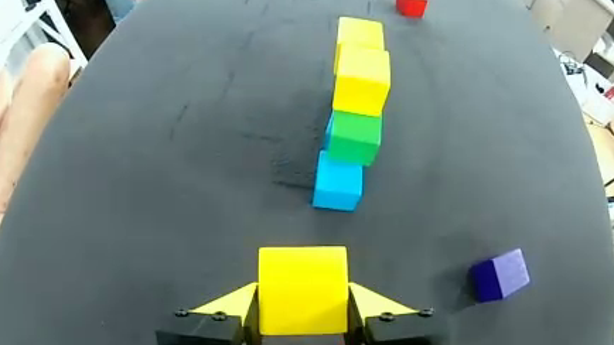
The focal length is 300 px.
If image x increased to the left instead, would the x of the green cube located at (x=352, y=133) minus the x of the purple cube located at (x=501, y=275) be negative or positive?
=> positive
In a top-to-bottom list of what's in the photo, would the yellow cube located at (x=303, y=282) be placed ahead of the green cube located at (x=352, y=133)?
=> no
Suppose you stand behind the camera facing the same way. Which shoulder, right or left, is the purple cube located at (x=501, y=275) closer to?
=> right
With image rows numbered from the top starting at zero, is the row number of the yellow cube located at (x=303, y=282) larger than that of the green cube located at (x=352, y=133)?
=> yes
